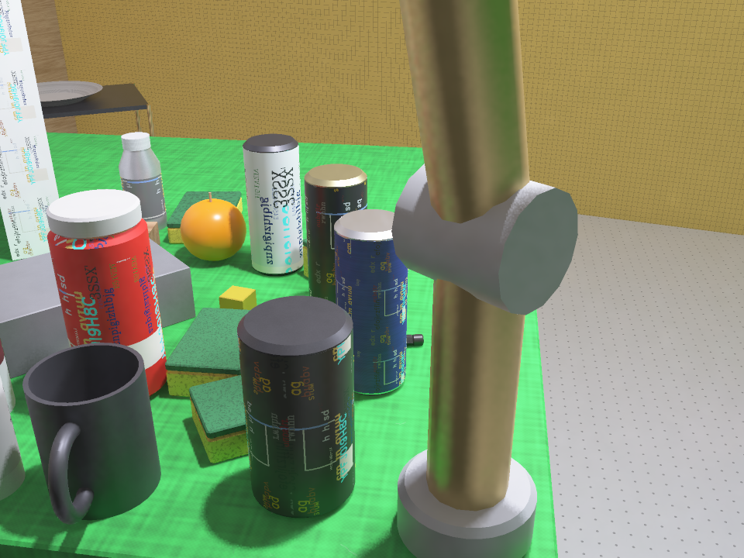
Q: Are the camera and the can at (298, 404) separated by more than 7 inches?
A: Yes.
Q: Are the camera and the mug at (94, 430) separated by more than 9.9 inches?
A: Yes.
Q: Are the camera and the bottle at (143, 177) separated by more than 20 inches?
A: Yes.
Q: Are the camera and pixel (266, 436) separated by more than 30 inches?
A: No.
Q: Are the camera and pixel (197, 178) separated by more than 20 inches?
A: Yes.
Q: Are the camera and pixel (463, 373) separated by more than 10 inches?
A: Yes.
